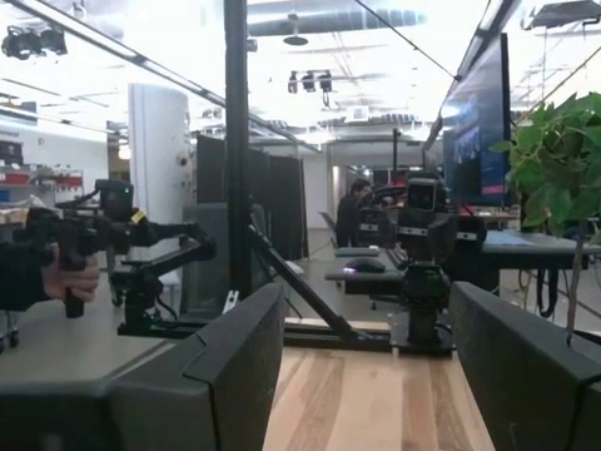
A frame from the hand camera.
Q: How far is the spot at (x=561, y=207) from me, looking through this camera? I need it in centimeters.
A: 45.3 cm
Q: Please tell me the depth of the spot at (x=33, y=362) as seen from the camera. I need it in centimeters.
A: 286.4 cm
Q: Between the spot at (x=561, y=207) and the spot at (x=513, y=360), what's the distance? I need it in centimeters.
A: 46.7 cm
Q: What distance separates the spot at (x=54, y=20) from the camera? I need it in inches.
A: 143.7 in
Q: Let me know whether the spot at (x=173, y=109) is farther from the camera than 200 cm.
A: yes
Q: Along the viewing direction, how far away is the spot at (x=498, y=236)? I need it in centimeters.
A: 134.3 cm
